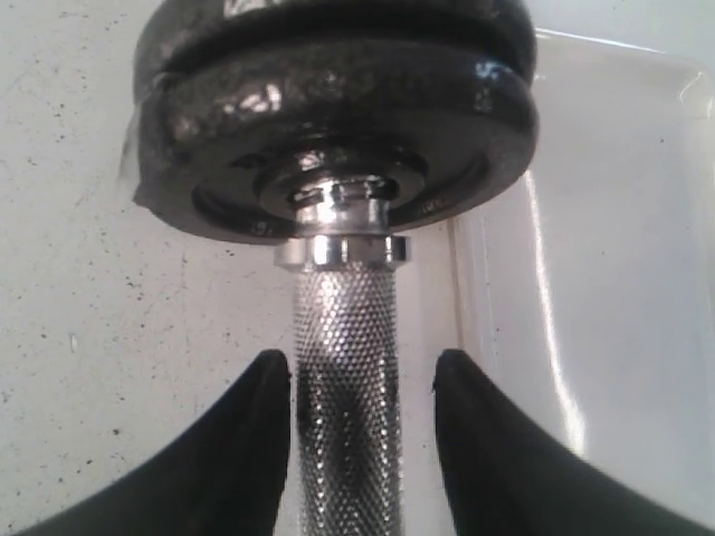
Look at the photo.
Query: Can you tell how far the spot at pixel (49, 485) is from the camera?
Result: 12.9 centimetres
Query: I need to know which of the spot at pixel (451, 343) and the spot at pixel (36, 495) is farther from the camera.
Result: the spot at pixel (451, 343)
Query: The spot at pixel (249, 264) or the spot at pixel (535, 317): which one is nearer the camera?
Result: the spot at pixel (249, 264)
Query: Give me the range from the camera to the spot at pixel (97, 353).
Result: 13.7 centimetres
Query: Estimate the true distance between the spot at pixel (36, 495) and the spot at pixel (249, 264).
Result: 7.5 centimetres
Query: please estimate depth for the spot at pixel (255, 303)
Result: 16.1 centimetres
